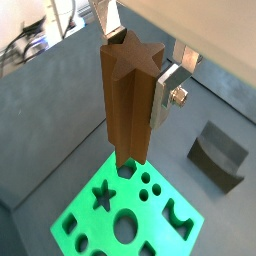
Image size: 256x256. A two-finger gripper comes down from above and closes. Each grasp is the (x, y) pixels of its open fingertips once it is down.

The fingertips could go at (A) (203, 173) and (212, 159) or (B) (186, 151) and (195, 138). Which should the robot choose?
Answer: A

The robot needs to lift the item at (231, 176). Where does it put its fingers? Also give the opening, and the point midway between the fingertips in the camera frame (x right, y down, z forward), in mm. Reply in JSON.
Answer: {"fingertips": [[199, 170], [209, 151]], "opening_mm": 55, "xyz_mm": [207, 62, 404]}

